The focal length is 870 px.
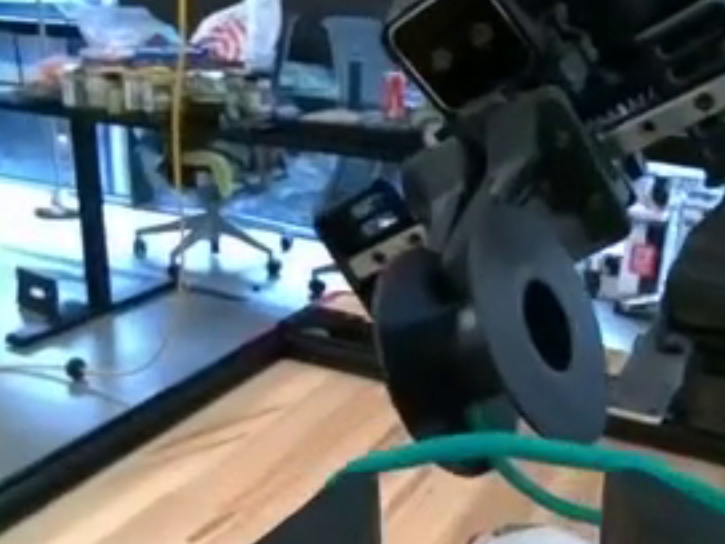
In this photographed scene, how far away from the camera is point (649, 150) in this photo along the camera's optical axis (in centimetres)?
32.5

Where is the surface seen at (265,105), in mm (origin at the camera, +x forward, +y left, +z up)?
(2445, 264, 451)

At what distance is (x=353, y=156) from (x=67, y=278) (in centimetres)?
172.2

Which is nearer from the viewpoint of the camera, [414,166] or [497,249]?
[497,249]

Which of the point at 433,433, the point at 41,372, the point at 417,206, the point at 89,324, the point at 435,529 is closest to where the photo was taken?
the point at 433,433

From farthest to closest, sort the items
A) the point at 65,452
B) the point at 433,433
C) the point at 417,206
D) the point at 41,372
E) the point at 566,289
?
1. the point at 41,372
2. the point at 65,452
3. the point at 417,206
4. the point at 566,289
5. the point at 433,433

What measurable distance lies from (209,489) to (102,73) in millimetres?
2099

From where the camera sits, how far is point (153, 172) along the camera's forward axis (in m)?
3.844

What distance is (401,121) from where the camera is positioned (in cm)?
214.2

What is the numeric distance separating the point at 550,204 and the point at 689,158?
0.071 metres

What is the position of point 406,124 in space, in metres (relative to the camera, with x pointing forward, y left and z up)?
(2.099, -0.107, 0.346)

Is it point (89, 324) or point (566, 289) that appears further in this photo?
point (89, 324)

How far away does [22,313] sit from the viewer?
3.198 metres

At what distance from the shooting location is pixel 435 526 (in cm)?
53.0

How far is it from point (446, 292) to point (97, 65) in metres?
2.449

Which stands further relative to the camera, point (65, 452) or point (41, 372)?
point (41, 372)

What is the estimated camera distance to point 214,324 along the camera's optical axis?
3.159 meters

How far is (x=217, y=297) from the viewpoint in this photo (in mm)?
3440

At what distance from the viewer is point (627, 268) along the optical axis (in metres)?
3.355

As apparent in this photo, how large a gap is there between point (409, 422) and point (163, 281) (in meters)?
3.400

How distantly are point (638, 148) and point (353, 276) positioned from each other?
131mm

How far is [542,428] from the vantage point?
8.21 inches

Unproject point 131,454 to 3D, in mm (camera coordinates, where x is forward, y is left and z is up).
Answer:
(603, 162, -129)
